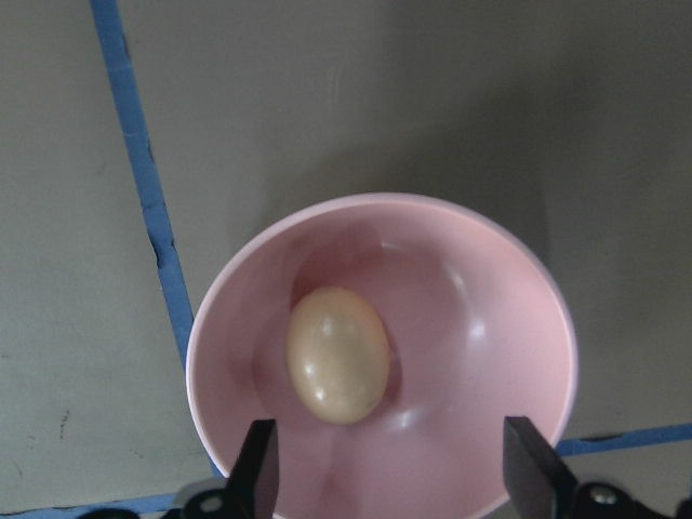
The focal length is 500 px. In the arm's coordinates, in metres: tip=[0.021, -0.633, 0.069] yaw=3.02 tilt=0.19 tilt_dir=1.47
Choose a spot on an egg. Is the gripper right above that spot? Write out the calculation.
Egg: pixel (337, 346)
Where the gripper would land: (379, 374)
Offset right in the image ≈ -0.016 m
Offset up in the image ≈ 0.014 m
Image right, in the arm's axes = (cos(yaw), sin(yaw)) = (cos(3.02), sin(3.02)) = (-0.993, 0.121)
Image up, in the arm's axes = (-sin(yaw), cos(yaw)) = (-0.121, -0.993)
Move = offset right × image right + offset up × image up = -0.016 × (-0.993, 0.121) + 0.014 × (-0.121, -0.993) = (0.014, -0.016) m
New position = tip + move = (0.021, -0.633) + (0.014, -0.016) = (0.035, -0.649) m
Distance to move = √(0.014² + (-0.016)²) = 0.021 m
Lined up (within 0.02 m)? 0.021 ≥ 0.02, so no
